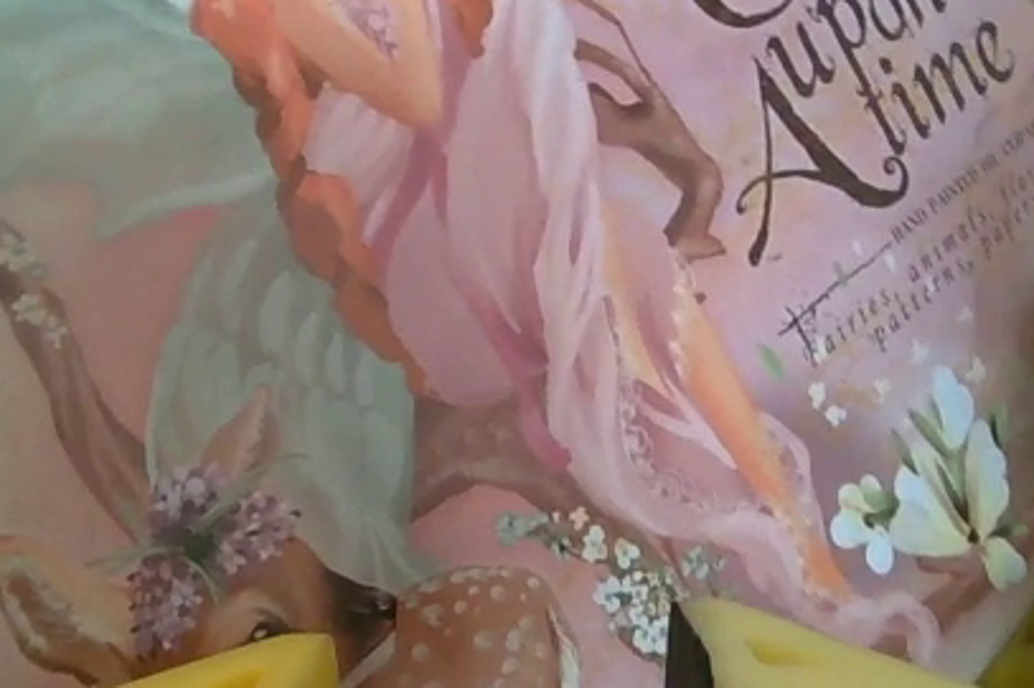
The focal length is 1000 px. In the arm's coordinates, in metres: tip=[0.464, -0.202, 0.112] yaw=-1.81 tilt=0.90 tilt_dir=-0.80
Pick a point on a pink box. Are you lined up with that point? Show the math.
Pink box: at (445, 181)
Where the gripper would land, going straight down: (440, 646)
Offset right in the image: about -0.001 m
Offset up in the image: about 0.049 m
Image right, in the arm's axes = (cos(yaw), sin(yaw)) = (cos(-1.81), sin(-1.81)) = (-0.237, -0.972)
Image up, in the arm's axes = (-sin(yaw), cos(yaw)) = (0.972, -0.237)
Move = offset right * image right + offset up * image up = -0.001 * (-0.237, -0.972) + 0.049 * (0.972, -0.237) = (0.048, -0.011) m
New position = tip + move = (0.464, -0.202) + (0.048, -0.011) = (0.512, -0.213) m
Length of the move = sqrt(0.048^2 + (-0.011)^2) = 0.049 m
Lined up (within 0.02 m)? 0.049 >= 0.02, so no
